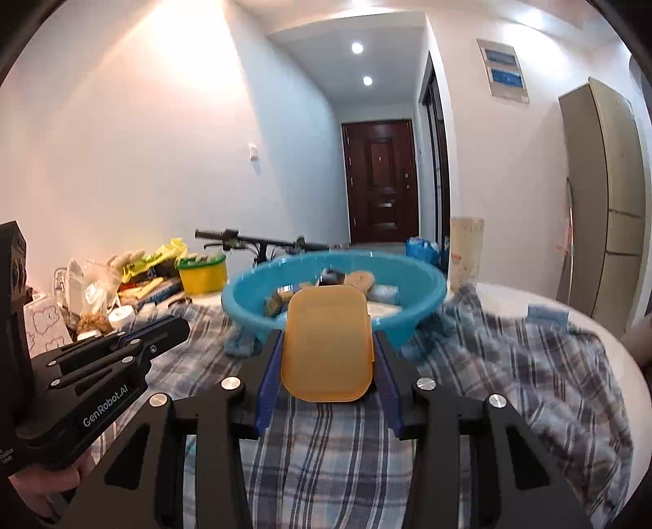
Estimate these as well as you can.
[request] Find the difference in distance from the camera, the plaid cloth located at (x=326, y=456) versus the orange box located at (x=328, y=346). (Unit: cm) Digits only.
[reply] 8.2
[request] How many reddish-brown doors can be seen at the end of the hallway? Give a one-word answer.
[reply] One
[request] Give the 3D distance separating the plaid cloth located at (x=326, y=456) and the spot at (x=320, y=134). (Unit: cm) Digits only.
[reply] 309.7
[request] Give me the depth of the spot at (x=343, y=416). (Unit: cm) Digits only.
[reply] 23.8
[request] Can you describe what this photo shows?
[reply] A black gripper holds a rounded orange item in front of a blue basin with several small objects in it. The basin sits on a table partly covered by a plaid cloth, with assorted household items to the left. Behind it are white walls, a dark reddish-brown door and a tall refrigerator.
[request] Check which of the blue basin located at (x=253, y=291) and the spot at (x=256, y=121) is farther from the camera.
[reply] spot at (x=256, y=121)
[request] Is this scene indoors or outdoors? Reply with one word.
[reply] Indoors
